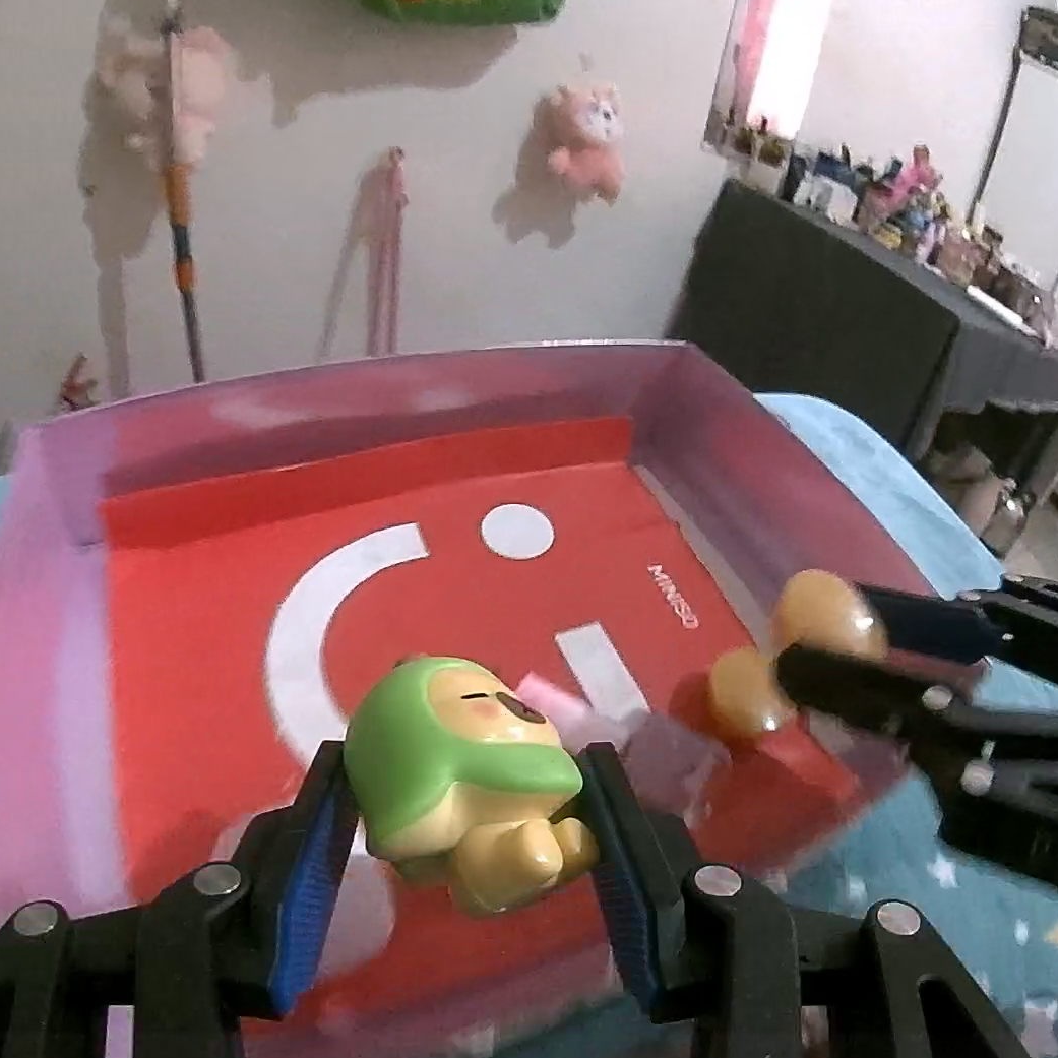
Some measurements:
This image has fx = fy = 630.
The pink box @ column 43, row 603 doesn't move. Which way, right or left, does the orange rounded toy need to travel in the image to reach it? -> left
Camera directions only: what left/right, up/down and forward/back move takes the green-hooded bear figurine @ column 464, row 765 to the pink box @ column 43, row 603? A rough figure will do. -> left 15 cm, up 2 cm, forward 10 cm
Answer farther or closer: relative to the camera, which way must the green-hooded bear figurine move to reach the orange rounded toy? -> farther
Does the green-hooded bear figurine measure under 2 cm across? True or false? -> false
